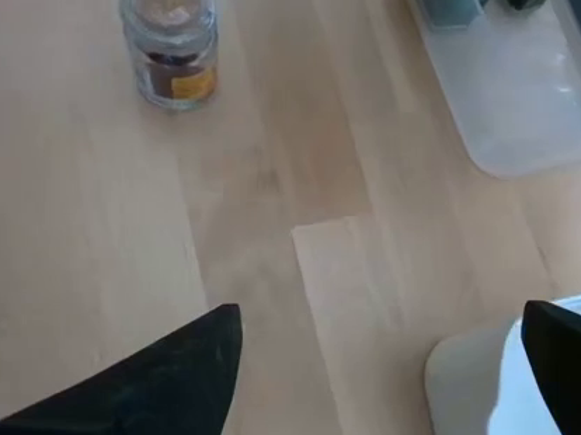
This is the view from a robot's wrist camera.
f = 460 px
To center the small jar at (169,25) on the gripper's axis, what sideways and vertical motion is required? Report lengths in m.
left by 0.078 meters / up by 0.078 meters

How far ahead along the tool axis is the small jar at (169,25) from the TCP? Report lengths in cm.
around 10.9 centimeters

